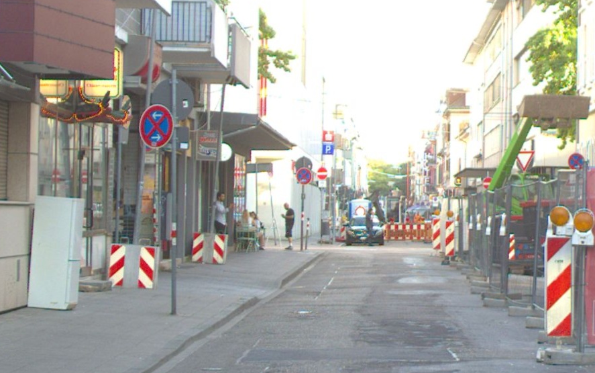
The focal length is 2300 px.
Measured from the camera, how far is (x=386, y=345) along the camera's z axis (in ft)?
84.1

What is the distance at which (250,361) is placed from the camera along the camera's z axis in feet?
75.8

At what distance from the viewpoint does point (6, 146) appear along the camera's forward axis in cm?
2726

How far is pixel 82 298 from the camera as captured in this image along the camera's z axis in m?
30.8

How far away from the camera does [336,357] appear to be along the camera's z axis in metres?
23.7

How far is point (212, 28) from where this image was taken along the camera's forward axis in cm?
4574
